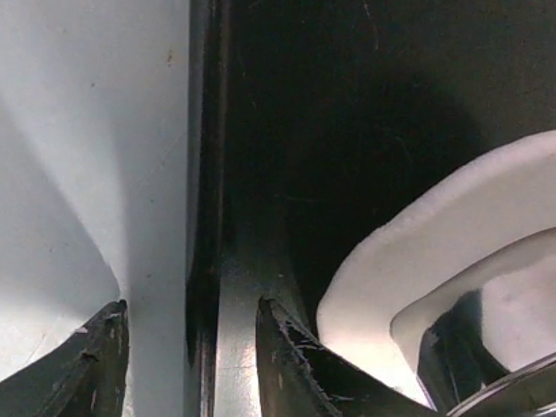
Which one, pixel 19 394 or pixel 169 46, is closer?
pixel 19 394

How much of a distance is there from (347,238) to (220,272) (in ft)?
0.132

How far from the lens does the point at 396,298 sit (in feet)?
0.542

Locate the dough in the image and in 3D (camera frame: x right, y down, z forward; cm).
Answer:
(510, 190), at (5.4, -0.4, 14.8)

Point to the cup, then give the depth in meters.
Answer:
(537, 333), 0.149 meters

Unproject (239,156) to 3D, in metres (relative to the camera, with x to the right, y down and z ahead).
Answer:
(-0.010, -0.013, 0.145)

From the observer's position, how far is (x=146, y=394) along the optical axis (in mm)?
163

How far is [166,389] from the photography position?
0.166 metres

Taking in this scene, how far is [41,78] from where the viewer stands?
0.115 metres

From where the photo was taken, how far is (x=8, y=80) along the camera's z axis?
112 mm

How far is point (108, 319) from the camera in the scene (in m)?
0.123

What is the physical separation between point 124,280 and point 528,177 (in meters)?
0.100

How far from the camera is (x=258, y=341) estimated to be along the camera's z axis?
0.137 m

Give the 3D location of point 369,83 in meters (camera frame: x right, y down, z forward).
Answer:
(0.022, -0.032, 0.156)

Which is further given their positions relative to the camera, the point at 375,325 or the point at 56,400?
the point at 375,325

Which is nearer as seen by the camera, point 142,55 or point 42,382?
point 42,382

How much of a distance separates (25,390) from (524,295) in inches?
4.80

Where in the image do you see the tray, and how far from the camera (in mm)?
(204,116), 136 mm

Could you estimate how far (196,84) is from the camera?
132 millimetres

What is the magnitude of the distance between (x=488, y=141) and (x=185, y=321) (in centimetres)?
10.5
